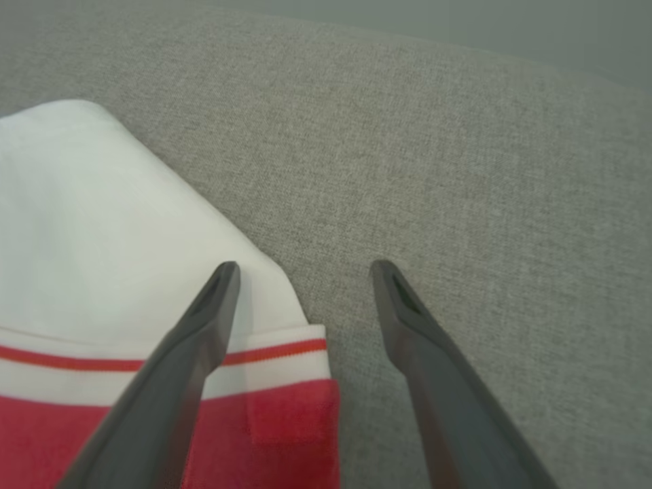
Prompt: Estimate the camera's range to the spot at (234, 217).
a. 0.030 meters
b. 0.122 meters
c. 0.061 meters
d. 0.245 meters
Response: b. 0.122 meters

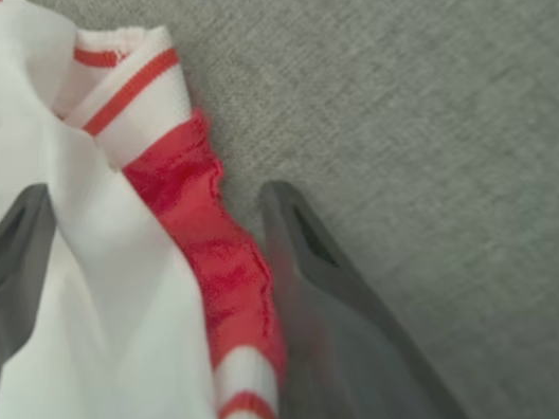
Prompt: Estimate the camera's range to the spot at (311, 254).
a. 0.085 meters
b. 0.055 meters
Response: a. 0.085 meters

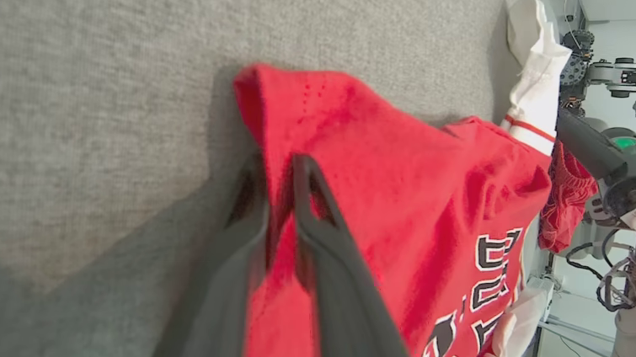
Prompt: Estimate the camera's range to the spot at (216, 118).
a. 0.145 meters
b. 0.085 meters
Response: b. 0.085 meters

